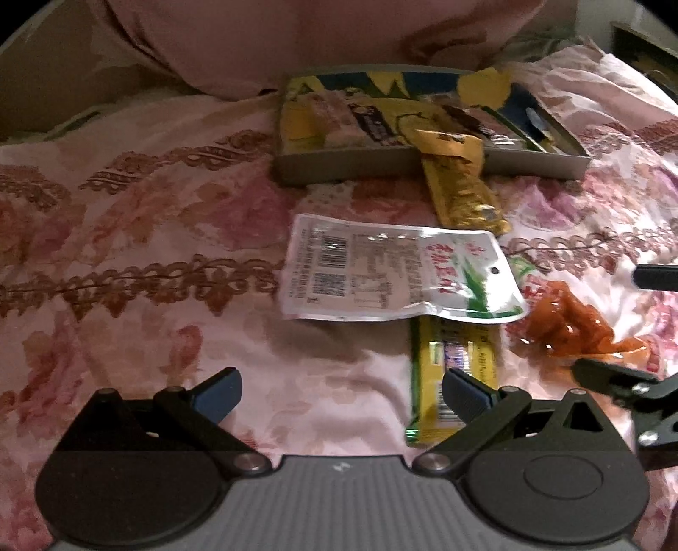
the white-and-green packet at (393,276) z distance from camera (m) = 0.205
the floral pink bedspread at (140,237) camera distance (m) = 0.243
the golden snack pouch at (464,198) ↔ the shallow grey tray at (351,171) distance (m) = 0.104
